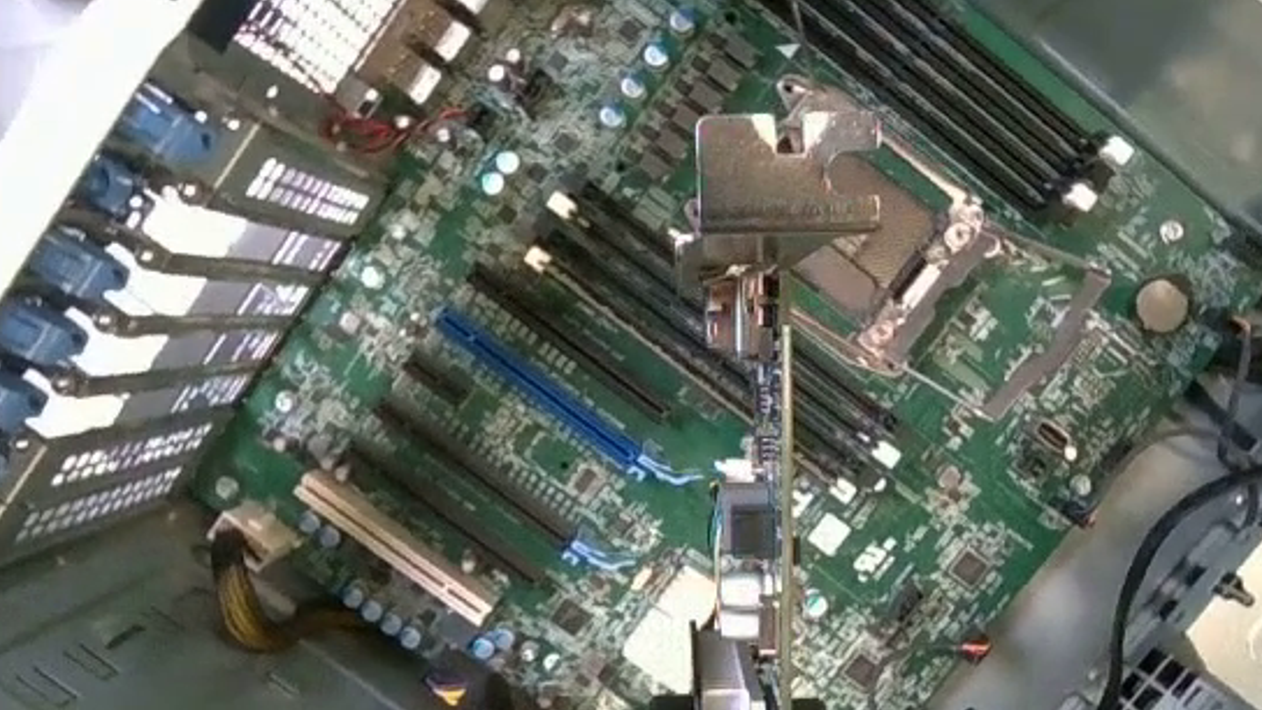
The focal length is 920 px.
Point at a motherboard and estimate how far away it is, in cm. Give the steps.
Location: (492, 435)
Edges: (427, 119), (1009, 598)
Size in pixels = sqrt((1009 - 427)**2 + (598 - 119)**2) = 754 px
Actual size ~ 28.5 cm
Depth = focal length * actual size / size in pixels = 920 * 28.5 / 754 = 34.8 cm
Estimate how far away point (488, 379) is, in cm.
34.5
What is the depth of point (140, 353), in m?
0.26
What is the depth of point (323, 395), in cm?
34.7
